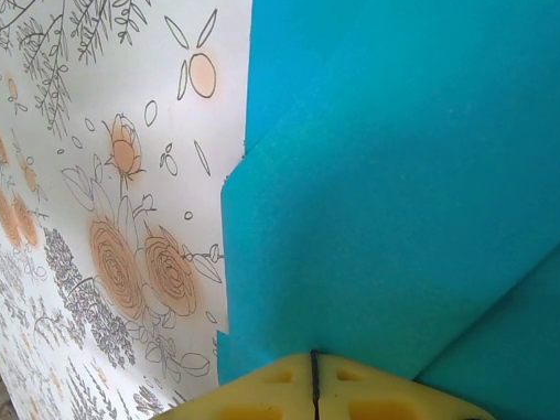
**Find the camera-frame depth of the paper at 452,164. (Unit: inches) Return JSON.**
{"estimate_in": 2.3}

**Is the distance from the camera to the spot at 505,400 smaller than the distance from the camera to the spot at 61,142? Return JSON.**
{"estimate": true}

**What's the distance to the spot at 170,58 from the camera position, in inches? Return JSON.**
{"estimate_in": 3.8}

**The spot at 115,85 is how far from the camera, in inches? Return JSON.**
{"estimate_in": 4.7}

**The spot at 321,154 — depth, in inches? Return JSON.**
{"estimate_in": 2.9}

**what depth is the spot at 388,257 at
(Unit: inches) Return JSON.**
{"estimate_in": 2.8}

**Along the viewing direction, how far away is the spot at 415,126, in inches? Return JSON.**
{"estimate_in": 2.4}

